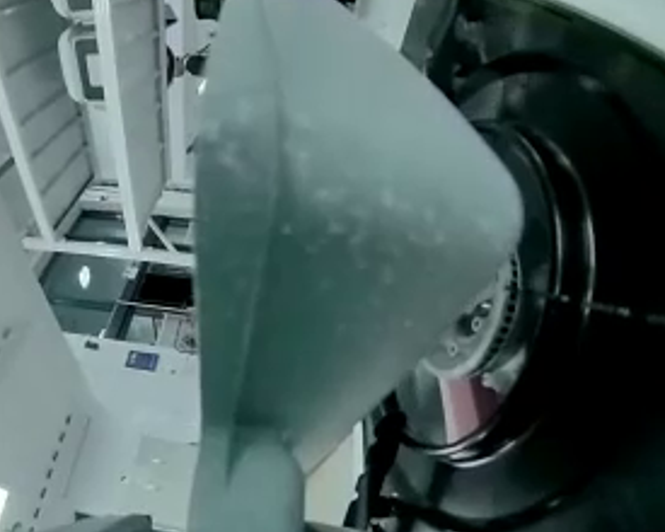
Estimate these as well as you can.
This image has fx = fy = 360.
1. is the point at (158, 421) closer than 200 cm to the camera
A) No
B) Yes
A
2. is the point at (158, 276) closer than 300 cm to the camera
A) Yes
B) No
B
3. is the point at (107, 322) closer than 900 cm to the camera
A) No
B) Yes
B
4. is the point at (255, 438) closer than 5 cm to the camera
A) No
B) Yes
A
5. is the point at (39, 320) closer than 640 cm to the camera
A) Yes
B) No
A
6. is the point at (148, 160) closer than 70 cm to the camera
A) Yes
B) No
B
